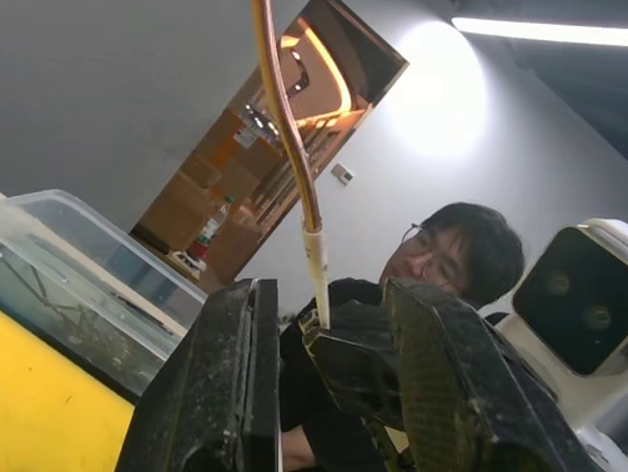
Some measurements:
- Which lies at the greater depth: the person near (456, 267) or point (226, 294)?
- The person near (456, 267).
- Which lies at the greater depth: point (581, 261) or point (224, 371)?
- Point (581, 261).
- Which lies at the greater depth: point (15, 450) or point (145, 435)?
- Point (15, 450).
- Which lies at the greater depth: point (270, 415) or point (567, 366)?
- Point (567, 366).
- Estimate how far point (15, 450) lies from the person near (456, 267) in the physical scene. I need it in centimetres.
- 76.5 cm.
